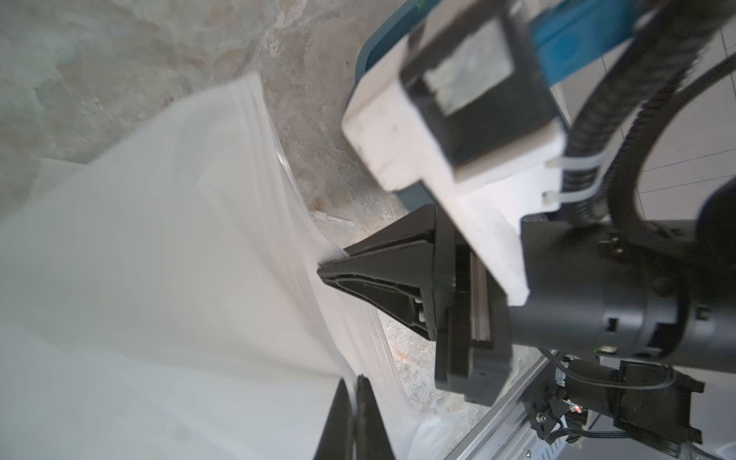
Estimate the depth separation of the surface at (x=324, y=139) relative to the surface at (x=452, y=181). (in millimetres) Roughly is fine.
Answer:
197 mm
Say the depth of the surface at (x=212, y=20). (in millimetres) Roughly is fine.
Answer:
231 mm
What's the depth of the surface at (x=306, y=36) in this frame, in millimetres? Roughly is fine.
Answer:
269 mm
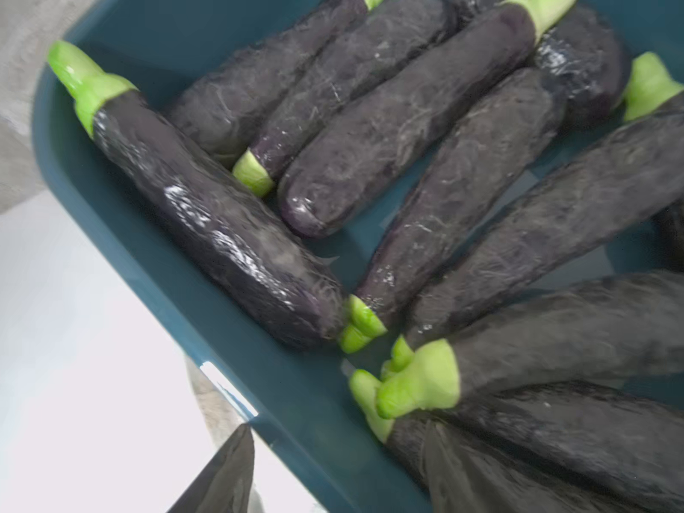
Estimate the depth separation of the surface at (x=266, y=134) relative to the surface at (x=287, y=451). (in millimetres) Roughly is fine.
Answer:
54 mm
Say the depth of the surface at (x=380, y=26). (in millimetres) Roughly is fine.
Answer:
140 mm
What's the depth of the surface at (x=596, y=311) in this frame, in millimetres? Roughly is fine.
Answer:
98 mm
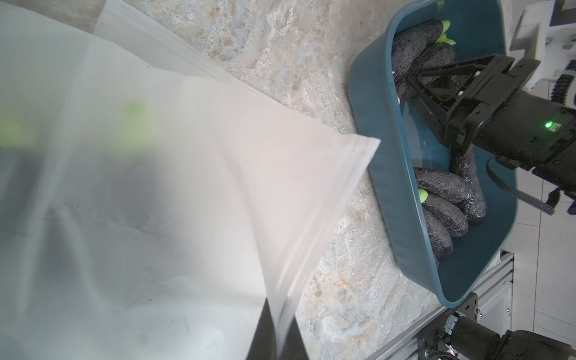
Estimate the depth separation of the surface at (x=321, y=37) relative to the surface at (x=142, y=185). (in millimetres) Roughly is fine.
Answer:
71 mm
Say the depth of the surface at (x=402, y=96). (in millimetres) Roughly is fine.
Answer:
280 mm
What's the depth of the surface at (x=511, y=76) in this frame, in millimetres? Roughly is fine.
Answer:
202 mm
